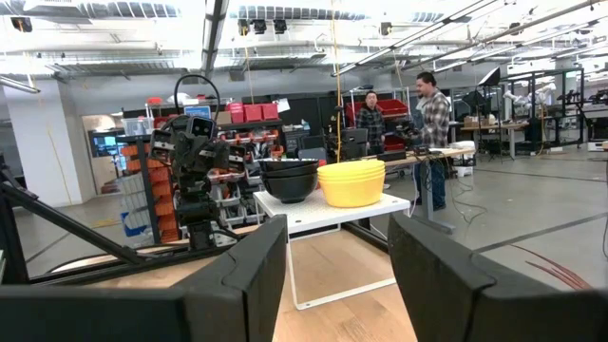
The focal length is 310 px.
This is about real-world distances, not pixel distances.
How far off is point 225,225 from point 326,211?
0.388 meters

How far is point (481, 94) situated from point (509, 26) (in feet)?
3.533

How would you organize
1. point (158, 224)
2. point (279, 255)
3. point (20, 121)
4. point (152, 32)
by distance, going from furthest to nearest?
point (20, 121) → point (152, 32) → point (158, 224) → point (279, 255)

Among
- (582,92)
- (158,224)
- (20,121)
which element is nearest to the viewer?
(158,224)

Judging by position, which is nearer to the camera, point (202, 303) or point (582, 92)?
point (202, 303)

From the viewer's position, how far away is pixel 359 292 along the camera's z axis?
1.668ft

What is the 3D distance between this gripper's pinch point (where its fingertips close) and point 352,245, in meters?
0.625

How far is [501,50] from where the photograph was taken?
16.616 ft

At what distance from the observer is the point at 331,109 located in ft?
16.355

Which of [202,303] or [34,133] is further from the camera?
[34,133]

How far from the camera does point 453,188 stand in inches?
168.54

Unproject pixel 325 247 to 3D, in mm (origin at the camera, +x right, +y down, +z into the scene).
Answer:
(45, 170, 714)

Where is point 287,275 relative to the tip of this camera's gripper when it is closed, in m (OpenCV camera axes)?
(-0.046, 0.175, 0.481)

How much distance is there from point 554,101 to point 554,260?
426.0 centimetres

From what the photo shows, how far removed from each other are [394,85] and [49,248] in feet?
17.679

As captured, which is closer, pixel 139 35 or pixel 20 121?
pixel 139 35

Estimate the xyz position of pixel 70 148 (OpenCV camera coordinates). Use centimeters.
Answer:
(-357.4, -38.0, 465.9)

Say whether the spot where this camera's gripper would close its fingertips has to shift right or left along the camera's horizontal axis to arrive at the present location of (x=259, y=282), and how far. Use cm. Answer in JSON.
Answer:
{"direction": "left", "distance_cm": 2.1}

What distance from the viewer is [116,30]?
3904 mm

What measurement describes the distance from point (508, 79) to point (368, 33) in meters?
2.543

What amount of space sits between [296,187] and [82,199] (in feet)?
17.663

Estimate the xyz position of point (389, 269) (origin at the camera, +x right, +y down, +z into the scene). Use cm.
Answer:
(15.5, 17.8, 57.5)

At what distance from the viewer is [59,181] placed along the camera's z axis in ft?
15.045

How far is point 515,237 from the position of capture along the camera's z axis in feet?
8.557

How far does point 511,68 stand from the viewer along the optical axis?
5248 millimetres

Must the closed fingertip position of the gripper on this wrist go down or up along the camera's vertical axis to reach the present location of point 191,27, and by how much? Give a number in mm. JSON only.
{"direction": "up", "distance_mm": 1930}

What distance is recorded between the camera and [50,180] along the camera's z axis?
4.550 m
